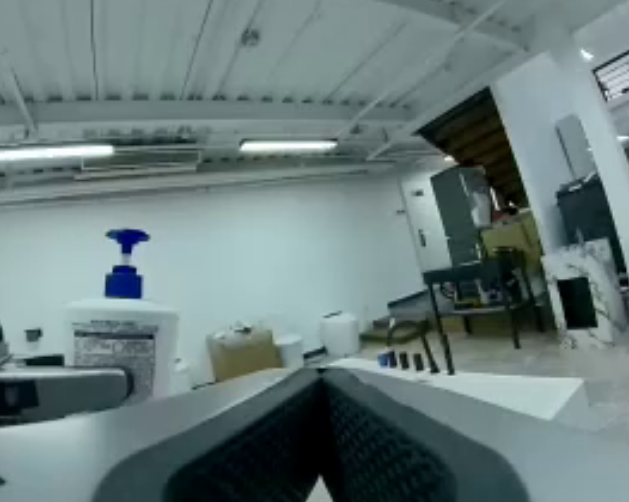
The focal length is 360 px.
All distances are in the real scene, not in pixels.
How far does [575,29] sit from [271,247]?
4.349 meters

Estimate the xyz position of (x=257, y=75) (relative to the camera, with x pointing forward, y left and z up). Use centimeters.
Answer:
(294.7, 52.1, 155.2)

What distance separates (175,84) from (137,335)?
315.1 cm

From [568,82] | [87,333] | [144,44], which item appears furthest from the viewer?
[568,82]

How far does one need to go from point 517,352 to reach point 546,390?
2.211 meters

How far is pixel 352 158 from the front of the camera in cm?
547.0

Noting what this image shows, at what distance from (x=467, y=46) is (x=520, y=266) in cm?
227.2

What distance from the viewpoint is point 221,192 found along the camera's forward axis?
4798 millimetres

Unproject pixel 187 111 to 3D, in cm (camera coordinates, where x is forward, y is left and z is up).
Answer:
(308.2, 118.7, 127.2)

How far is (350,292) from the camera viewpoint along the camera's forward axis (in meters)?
5.416

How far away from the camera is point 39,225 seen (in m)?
3.753

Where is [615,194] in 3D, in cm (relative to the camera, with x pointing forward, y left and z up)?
(248.9, -253.6, 39.4)

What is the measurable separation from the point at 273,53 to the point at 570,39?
2688 millimetres

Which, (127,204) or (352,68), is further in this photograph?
(127,204)

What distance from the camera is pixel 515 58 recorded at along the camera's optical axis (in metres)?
2.990

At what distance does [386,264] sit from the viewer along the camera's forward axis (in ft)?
18.879

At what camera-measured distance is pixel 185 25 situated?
6.857 feet

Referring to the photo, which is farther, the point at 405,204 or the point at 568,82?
the point at 405,204

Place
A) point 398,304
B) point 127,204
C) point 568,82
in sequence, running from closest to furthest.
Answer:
1. point 568,82
2. point 127,204
3. point 398,304

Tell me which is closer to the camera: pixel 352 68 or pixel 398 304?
pixel 352 68

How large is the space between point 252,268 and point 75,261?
221.8 cm

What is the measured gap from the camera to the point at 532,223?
3.430 meters

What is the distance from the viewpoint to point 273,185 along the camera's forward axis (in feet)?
16.869
